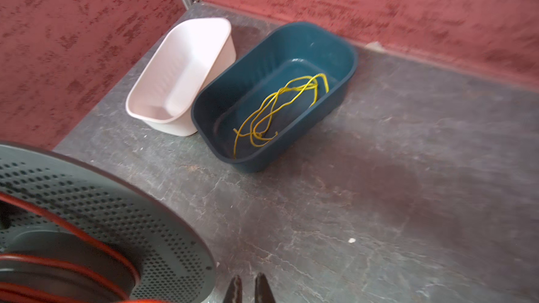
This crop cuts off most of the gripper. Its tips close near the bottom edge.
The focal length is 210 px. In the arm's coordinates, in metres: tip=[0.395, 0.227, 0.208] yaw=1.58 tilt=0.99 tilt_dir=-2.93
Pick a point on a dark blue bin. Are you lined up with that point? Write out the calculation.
Dark blue bin: at (348, 57)
Spot straight below the gripper: (288, 286)
Gap right in the picture ≈ 0.120 m
Gap up in the picture ≈ 0.271 m
Picture right, in the arm's axes = (cos(yaw), sin(yaw)) = (cos(1.58), sin(1.58)) = (-0.009, 1.000)
Picture up, in the arm's axes = (-sin(yaw), cos(yaw)) = (-1.000, -0.009)
Move = gap right × picture right + gap up × picture up = 0.120 × (-0.009, 1.000) + 0.271 × (-1.000, -0.009) = (-0.272, 0.118) m
New position = tip + move = (0.395, 0.227) + (-0.272, 0.118) = (0.123, 0.345) m
Length of the move = √((-0.272)² + 0.118²) = 0.296 m
Lined up (within 0.02 m)? 0.296 ≥ 0.02, so no
